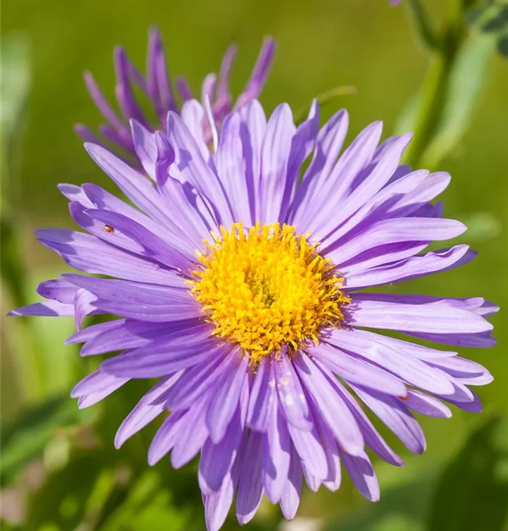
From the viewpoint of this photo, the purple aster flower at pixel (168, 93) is 0.119 m away.
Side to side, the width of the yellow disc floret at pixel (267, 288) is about 0.013 m.
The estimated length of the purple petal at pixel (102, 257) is 0.014 m.
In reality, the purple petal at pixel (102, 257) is 0.003 m wide.
